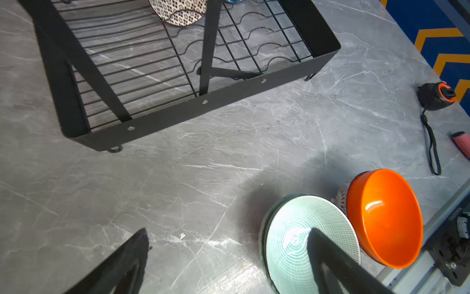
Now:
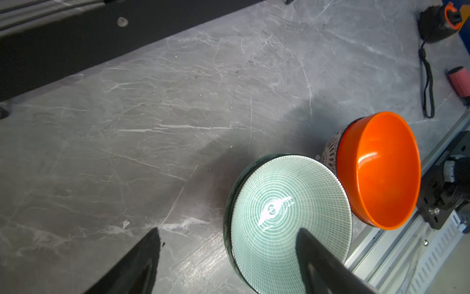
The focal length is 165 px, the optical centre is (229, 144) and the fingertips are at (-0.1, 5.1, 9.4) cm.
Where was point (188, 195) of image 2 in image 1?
[227, 219]
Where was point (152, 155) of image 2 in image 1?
[205, 185]
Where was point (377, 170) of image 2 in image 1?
[383, 215]
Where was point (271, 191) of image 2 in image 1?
[294, 223]
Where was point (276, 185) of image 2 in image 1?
[298, 219]
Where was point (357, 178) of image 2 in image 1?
[363, 220]
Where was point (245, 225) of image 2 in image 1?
[273, 250]
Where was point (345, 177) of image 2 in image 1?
[354, 218]
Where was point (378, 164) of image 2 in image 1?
[384, 211]
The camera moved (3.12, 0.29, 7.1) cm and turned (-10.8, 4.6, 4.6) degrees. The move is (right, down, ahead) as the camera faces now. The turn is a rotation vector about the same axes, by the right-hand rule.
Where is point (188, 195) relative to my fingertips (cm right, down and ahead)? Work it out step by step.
Match in image 1: (227, 219)
Lens distortion: small
With the camera's turn undone = (227, 219) rotated by (10.8, -4.6, -4.6) degrees = (219, 185)
Disparity in x = 219 - 188 = 31 px
Pixels from centre = 219 - 229 = -10 px
Depth = (focal length · move right - pixels from centre · move ahead) / disparity = (165 · 3.12 - (-10) · 7.1) / 31 = (514.8 - (-71)) / 31 = 585.8 / 31 = 18.9 cm
Right of the camera ≈ -4.7 cm
Down from the camera ≈ 5.5 cm
From the fingertips = (right, down, depth) - fingertips = (-4.7, 5.5, 18.9) - (-0.1, 5.1, 9.4) = (-4.6, 0.4, 9.5) cm
Is that point where the fingertips would close? no
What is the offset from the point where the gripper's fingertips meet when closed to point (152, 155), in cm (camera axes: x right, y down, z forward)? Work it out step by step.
Match in image 1: (205, 185)
Lens distortion: small
With the camera's turn undone = (205, 185) rotated by (10.8, -4.6, -4.6) degrees = (194, 156)
Disparity in x = 194 - 152 = 42 px
Pixels from centre = 194 - 229 = -35 px
Depth = (focal length · move right - pixels from centre · move ahead) / disparity = (165 · 3.12 - (-35) · 7.1) / 42 = (514.8 - (-248.5)) / 42 = 763.3 / 42 = 18.2 cm
Right of the camera = (x - centre x) · depth / focal length = (152 - 229) · 18.2 / 165 = -8.5 cm
Down from the camera = (y - centre y) · depth / focal length = (155 - 144) · 18.2 / 165 = 1.2 cm
From the fingertips = (right, down, depth) - fingertips = (-8.5, 1.2, 18.2) - (-0.1, 5.1, 9.4) = (-8.4, -3.9, 8.8) cm
Is that point where the fingertips would close? no
